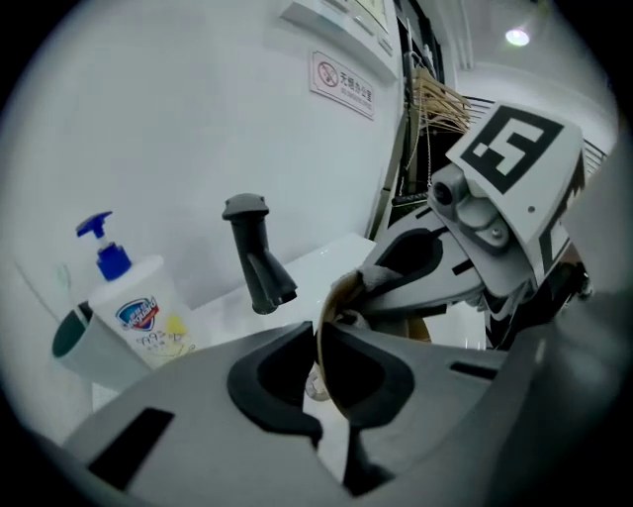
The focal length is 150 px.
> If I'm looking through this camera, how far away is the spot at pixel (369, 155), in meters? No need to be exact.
0.42
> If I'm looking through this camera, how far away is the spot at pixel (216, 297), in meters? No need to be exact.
0.26
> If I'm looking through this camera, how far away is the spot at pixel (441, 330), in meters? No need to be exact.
0.22
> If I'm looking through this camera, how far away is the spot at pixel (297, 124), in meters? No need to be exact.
0.24
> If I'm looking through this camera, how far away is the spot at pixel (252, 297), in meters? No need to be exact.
0.21
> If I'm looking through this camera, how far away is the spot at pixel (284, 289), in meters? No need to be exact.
0.12
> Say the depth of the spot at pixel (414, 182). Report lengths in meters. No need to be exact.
0.48
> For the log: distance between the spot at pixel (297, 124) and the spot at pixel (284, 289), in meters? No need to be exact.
0.31
